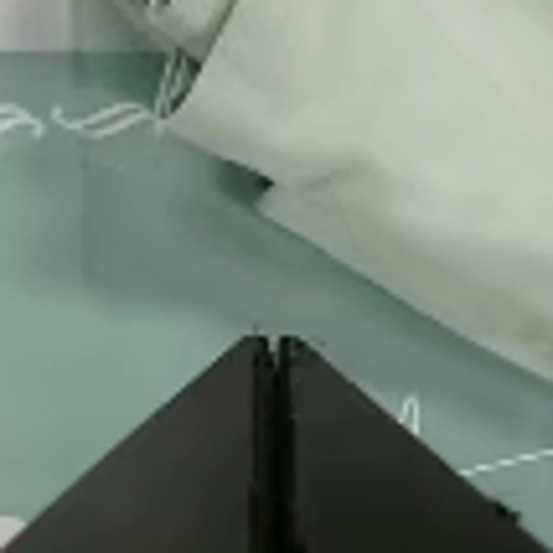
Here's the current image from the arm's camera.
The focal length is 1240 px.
Prompt: Depth reading at point (142, 276)? Tell me briefly.
Response: From the lens, point (142, 276) is about 34.3 centimetres away.

Prompt: Work out how far point (49, 142) is from the camera's viewpoint. Tell me briefly.
Response: The picture puts point (49, 142) at a depth of 32.9 centimetres.

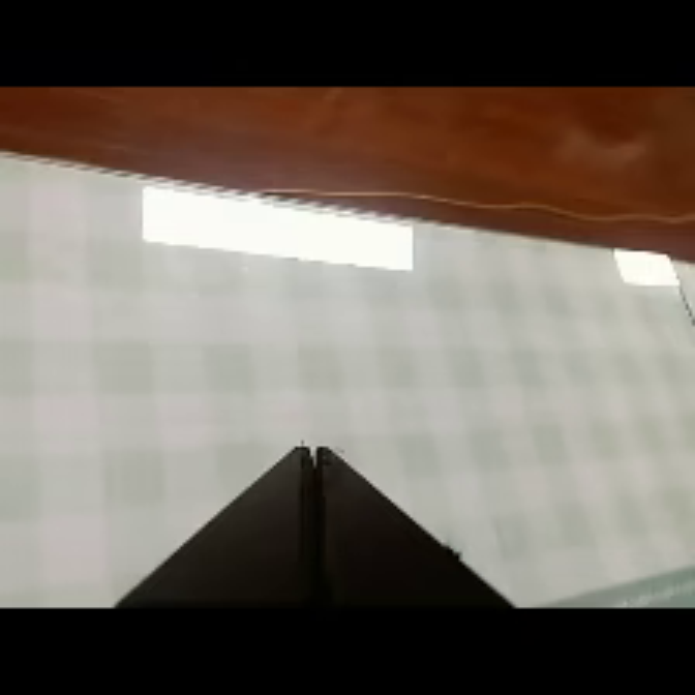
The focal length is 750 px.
Prompt: Depth reading at point (482, 519)? Tell me briefly.
Response: From the lens, point (482, 519) is about 60.6 centimetres away.

Prompt: Work out how far point (299, 178) is from the camera's viewpoint. Tell me briefly.
Response: The picture puts point (299, 178) at a depth of 62.2 centimetres.

